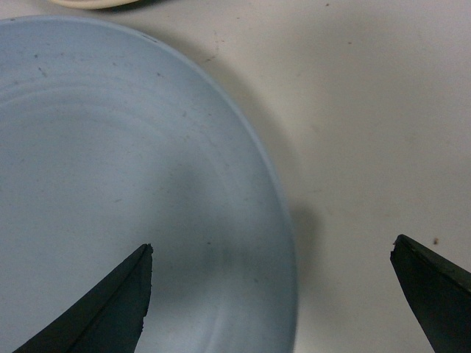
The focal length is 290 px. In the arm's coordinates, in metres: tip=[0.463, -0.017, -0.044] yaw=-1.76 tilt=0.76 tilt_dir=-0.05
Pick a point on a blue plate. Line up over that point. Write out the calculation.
Blue plate: at (126, 150)
Spot straight below the gripper: (261, 245)
Gap right in the image: about -0.065 m
Gap up in the image: about 0.043 m
Image right, in the arm's axes = (cos(yaw), sin(yaw)) = (cos(-1.76), sin(-1.76)) = (-0.188, -0.982)
Image up, in the arm's axes = (-sin(yaw), cos(yaw)) = (0.982, -0.188)
Move = gap right * image right + gap up * image up = -0.065 * (-0.188, -0.982) + 0.043 * (0.982, -0.188) = (0.054, 0.056) m
Goal = tip + move = (0.463, -0.017) + (0.054, 0.056) = (0.517, 0.039) m
Distance to move = sqrt(0.054^2 + 0.056^2) = 0.078 m
Lined up before the move (within 0.02 m)? 0.078 >= 0.02, so no
